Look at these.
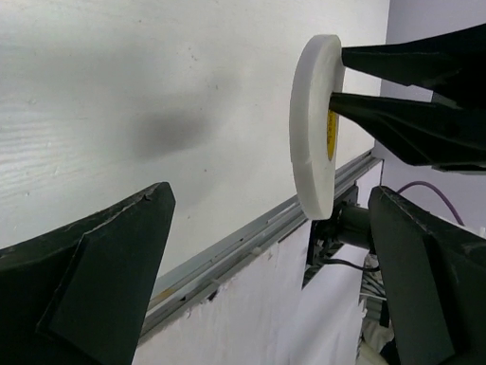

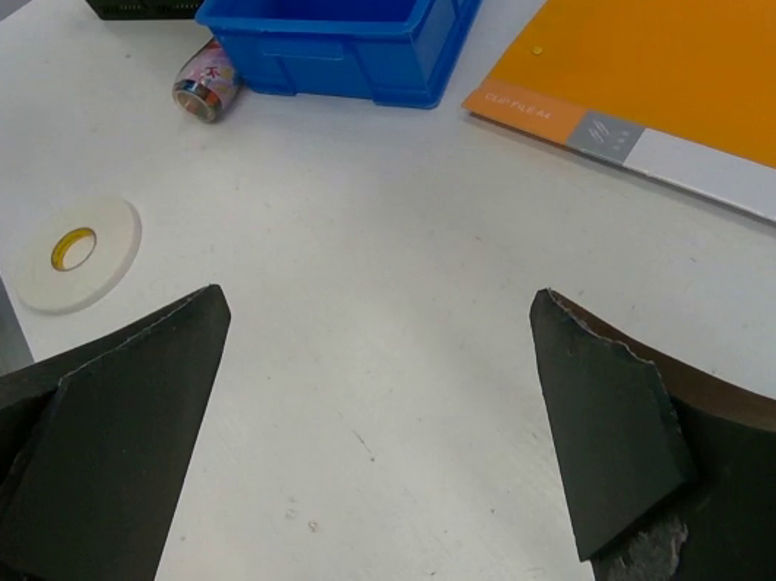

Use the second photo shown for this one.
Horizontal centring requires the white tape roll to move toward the right.
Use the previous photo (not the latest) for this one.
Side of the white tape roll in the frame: right.
